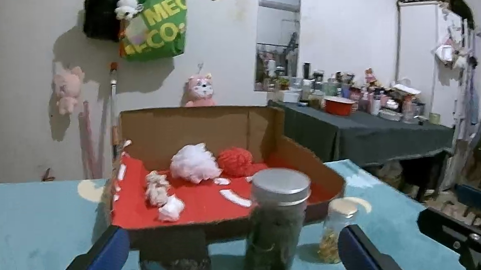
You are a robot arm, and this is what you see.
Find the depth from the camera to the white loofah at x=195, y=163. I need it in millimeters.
Estimated at 474 millimeters.
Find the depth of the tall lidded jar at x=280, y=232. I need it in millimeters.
Estimated at 233 millimeters.
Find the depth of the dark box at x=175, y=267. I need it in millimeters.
Estimated at 218 millimeters.
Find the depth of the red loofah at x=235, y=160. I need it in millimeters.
Estimated at 524 millimeters.
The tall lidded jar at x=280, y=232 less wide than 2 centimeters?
Nope
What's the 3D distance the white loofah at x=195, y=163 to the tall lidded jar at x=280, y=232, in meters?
Around 0.273 meters, point to point.
